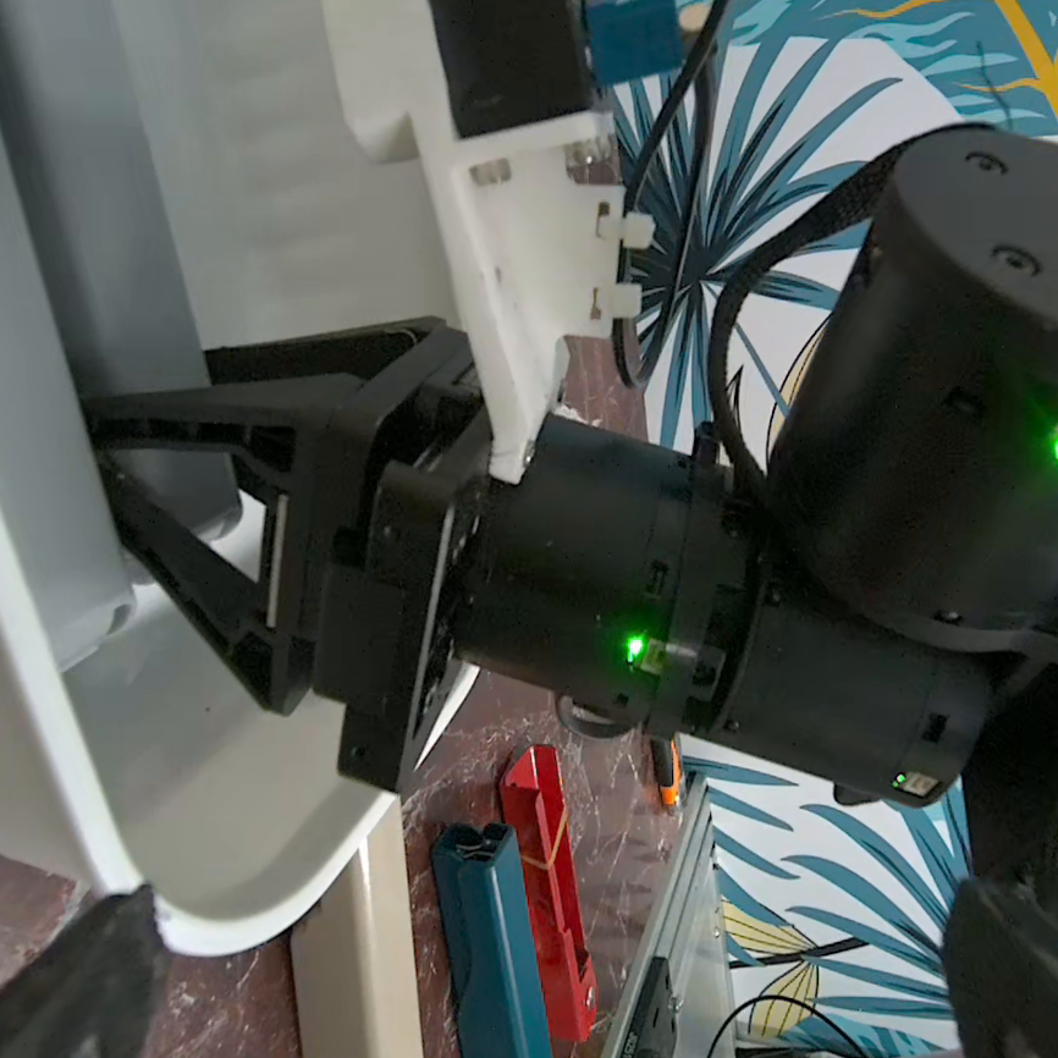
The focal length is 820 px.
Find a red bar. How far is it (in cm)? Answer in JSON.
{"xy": [534, 803], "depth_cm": 39.9}
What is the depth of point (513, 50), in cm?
14.3
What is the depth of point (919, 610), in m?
0.136
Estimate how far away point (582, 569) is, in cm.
16.2
